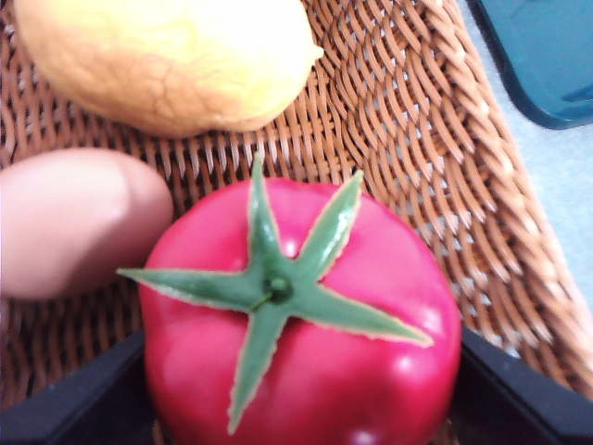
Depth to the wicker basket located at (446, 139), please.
around 14.2 cm
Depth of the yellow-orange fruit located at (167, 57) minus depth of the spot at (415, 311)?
around 3.7 cm
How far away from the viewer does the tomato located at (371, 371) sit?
around 7.9 cm
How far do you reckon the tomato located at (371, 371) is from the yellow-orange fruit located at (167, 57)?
around 10.2 cm
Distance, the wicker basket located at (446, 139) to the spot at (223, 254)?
around 9.0 cm
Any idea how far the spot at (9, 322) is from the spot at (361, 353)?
around 12.2 cm
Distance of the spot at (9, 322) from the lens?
around 13.8 cm
